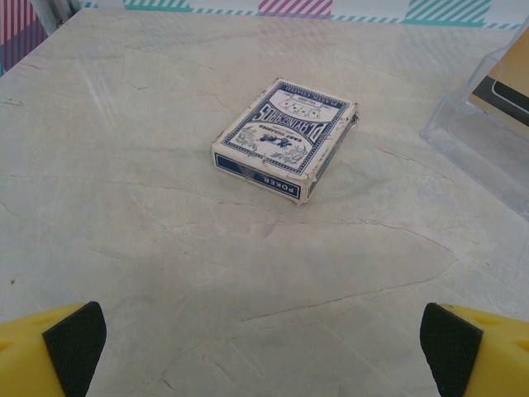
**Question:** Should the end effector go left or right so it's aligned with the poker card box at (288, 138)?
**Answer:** Right.

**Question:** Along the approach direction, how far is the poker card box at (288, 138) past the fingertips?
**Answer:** About 13.3 cm.

